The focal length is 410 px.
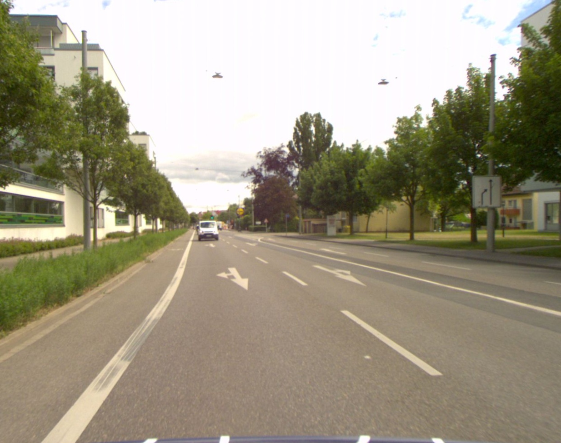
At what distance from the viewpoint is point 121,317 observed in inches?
286

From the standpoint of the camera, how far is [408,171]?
1296 inches

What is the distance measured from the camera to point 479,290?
433 inches

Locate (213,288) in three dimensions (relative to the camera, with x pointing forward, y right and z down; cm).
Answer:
(1055, -181, 175)

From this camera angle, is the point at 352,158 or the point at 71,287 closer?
the point at 71,287

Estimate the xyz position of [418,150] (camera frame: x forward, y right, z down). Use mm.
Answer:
(32779, 9944, -5280)

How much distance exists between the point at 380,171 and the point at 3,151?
29.0 m

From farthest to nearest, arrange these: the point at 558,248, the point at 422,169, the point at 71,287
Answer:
1. the point at 422,169
2. the point at 558,248
3. the point at 71,287

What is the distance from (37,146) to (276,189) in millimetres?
73893

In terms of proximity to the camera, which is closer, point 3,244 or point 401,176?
point 3,244

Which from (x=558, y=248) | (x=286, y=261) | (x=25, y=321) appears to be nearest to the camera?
(x=25, y=321)

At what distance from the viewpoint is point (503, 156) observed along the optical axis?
21.1 m

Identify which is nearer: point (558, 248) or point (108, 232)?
point (558, 248)

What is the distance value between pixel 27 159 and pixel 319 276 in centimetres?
872

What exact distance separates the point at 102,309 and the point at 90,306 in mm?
487

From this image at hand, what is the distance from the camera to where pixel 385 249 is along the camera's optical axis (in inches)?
1129

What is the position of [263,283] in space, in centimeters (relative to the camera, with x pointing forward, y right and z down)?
(1162, -56, 174)

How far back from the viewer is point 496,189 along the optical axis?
2209 cm

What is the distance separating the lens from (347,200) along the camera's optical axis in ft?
148

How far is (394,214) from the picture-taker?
6280 centimetres

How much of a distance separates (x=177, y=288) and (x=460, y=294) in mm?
6838

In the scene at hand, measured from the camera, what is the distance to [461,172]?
26041mm

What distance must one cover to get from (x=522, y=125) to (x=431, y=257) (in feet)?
23.6
